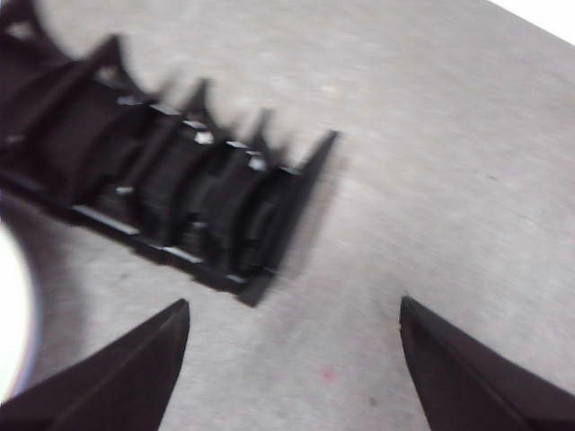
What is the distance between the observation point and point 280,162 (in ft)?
1.063

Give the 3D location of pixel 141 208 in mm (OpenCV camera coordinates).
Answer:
(-100, -4, 264)

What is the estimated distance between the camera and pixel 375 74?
43.4cm

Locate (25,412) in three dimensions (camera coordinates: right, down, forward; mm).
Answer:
(-46, 34, 69)

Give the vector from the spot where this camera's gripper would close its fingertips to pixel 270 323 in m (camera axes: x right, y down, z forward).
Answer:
(-0.018, 0.050, 0.170)

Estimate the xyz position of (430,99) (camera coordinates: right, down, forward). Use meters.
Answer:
(0.147, -0.125, 0.439)

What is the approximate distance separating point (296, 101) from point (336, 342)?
22.6 cm

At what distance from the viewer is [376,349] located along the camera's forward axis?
0.304 meters

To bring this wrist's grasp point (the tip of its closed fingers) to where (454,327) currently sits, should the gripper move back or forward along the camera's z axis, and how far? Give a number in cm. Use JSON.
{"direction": "back", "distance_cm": 2.4}

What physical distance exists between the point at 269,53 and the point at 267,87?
45 millimetres

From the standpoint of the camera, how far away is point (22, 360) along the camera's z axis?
8.92 inches

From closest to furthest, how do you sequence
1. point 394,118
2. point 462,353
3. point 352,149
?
1. point 462,353
2. point 352,149
3. point 394,118

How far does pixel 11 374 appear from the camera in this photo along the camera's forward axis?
0.760 ft

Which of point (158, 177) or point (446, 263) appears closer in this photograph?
point (158, 177)

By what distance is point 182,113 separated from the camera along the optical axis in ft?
0.880

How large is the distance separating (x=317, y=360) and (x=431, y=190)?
19.4cm

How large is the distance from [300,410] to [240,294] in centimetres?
8.8

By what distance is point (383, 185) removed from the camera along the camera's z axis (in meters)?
0.373

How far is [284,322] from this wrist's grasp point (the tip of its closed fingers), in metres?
0.180

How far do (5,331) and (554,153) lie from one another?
523 millimetres

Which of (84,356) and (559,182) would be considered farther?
(559,182)

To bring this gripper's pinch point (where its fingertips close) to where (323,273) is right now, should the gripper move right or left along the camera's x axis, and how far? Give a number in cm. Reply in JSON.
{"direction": "right", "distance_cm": 2.2}

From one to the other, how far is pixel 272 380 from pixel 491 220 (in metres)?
0.254

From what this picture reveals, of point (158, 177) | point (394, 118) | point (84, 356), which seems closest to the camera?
point (84, 356)

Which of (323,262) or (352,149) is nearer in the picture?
(323,262)

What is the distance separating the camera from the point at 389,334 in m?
0.312

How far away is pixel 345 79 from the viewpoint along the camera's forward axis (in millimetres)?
420
